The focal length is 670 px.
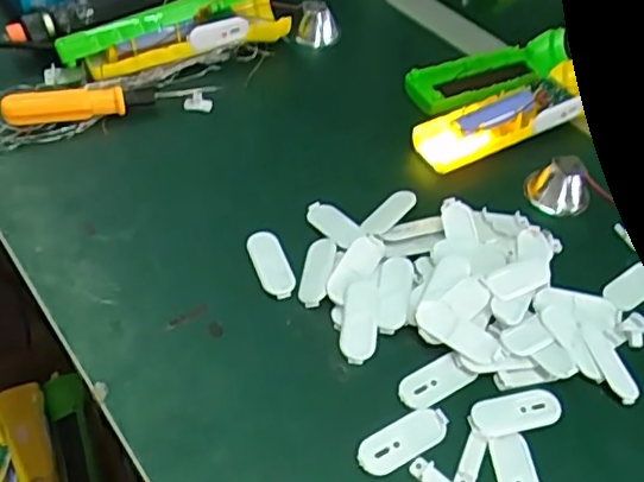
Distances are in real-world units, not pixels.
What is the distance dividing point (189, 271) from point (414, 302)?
134 millimetres

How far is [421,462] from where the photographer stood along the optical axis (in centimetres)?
32.6

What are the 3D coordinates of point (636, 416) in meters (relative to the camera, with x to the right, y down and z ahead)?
(0.166, 0.093, 0.354)

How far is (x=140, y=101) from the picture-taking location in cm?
50.2

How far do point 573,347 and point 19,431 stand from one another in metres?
0.652

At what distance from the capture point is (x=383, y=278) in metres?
0.394

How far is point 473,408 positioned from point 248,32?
34.9 centimetres

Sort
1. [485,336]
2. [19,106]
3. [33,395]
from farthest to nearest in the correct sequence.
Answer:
[33,395], [19,106], [485,336]

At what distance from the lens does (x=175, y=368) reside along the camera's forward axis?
1.166 ft

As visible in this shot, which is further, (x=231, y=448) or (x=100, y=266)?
(x=100, y=266)

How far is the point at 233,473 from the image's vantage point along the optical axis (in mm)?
320

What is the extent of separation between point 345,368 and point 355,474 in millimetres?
58

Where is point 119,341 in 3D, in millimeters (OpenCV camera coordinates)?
(-110, 54, 362)

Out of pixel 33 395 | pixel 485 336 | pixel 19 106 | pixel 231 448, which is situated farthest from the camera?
pixel 33 395

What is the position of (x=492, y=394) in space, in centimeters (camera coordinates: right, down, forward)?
(9.1, 8.2, 35.5)

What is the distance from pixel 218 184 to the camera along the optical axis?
0.454 metres

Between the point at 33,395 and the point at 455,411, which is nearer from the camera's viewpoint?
the point at 455,411

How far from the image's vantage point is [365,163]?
0.601m

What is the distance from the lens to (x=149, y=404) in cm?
34.0

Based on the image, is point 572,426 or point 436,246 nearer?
point 572,426

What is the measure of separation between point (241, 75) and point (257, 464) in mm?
329

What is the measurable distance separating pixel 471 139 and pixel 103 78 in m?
0.278

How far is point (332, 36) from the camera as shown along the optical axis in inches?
23.50
